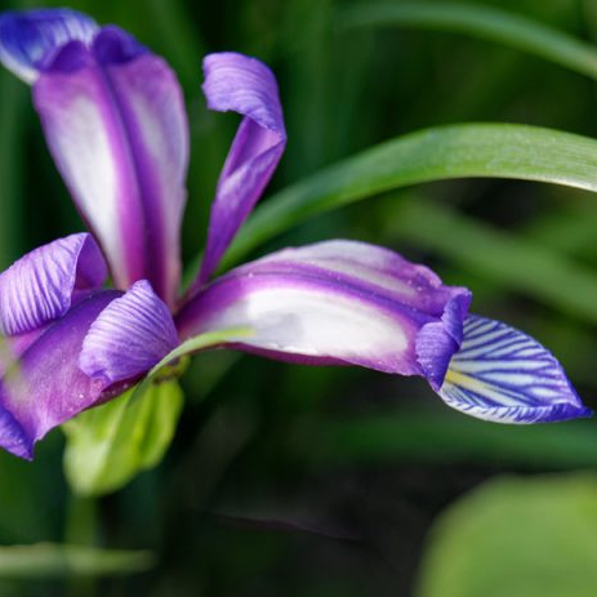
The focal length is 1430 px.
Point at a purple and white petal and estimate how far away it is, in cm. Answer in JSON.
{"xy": [335, 310], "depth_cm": 14.8}
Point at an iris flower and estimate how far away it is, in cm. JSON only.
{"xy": [146, 299], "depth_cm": 14.1}
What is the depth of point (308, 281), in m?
0.15
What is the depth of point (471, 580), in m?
0.21
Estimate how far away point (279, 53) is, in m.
0.21
